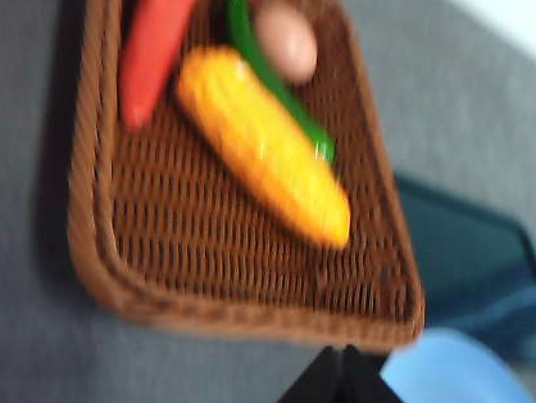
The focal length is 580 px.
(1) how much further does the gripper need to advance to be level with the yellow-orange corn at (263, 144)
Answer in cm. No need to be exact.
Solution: 22
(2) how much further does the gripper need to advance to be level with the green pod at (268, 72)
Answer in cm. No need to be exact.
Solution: 30
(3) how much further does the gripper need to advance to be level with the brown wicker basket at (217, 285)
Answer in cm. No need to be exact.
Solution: 17
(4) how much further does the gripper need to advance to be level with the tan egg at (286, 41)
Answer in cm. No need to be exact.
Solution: 32
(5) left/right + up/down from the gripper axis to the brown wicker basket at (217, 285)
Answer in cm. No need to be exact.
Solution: 7 left, then 7 down
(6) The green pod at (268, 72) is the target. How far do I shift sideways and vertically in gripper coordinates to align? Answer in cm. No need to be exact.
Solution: 5 left, then 3 up
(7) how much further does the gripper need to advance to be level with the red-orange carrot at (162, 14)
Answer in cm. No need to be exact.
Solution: 24
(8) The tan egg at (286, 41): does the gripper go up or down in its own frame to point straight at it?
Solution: up
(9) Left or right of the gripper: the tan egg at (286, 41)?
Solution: left
